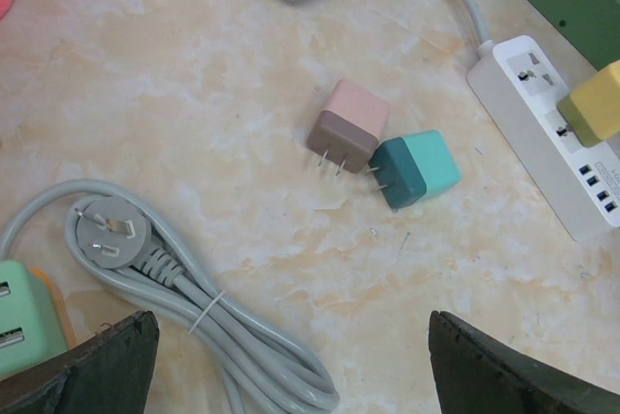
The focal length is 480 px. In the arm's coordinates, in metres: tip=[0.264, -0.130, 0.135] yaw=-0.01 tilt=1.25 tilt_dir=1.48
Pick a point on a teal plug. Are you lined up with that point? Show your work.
Teal plug: pixel (412, 163)
Spot straight below the gripper: (244, 367)
Error right in the image ≈ 0.101 m
Error up in the image ≈ 0.131 m
Image right, in the arm's axes = (cos(yaw), sin(yaw)) = (cos(-0.01), sin(-0.01)) = (1.000, -0.010)
Image up, in the arm's axes = (-sin(yaw), cos(yaw)) = (0.010, 1.000)
Move = error right × image right + error up × image up = 0.101 × (1.000, -0.010) + 0.131 × (0.010, 1.000) = (0.102, 0.130) m
Target = tip + move = (0.264, -0.130) + (0.102, 0.130) = (0.366, 0.000) m
Distance to move = √(0.102² + 0.130²) = 0.165 m
Lined up (within 0.02 m)? 0.165 ≥ 0.02, so no
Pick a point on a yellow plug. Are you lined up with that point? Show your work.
Yellow plug: pixel (601, 107)
Spot straight below the gripper: (244, 367)
Error right in the image ≈ 0.230 m
Error up in the image ≈ 0.178 m
Image right, in the arm's axes = (cos(yaw), sin(yaw)) = (cos(-0.01), sin(-0.01)) = (1.000, -0.010)
Image up, in the arm's axes = (-sin(yaw), cos(yaw)) = (0.010, 1.000)
Move = error right × image right + error up × image up = 0.230 × (1.000, -0.010) + 0.178 × (0.010, 1.000) = (0.232, 0.176) m
Target = tip + move = (0.264, -0.130) + (0.232, 0.176) = (0.496, 0.046) m
Distance to move = √(0.232² + 0.176²) = 0.291 m
Lined up (within 0.02 m)? 0.291 ≥ 0.02, so no
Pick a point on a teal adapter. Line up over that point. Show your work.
Teal adapter: pixel (2, 298)
Spot straight below the gripper: (244, 367)
Error right in the image ≈ -0.096 m
Error up in the image ≈ 0.013 m
Image right, in the arm's axes = (cos(yaw), sin(yaw)) = (cos(-0.01), sin(-0.01)) = (1.000, -0.010)
Image up, in the arm's axes = (-sin(yaw), cos(yaw)) = (0.010, 1.000)
Move = error right × image right + error up × image up = -0.096 × (1.000, -0.010) + 0.013 × (0.010, 1.000) = (-0.096, 0.014) m
Target = tip + move = (0.264, -0.130) + (-0.096, 0.014) = (0.168, -0.116) m
Distance to move = √((-0.096)² + 0.014²) = 0.097 m
Already lined up (within 0.02 m)? 0.097 ≥ 0.02, so no
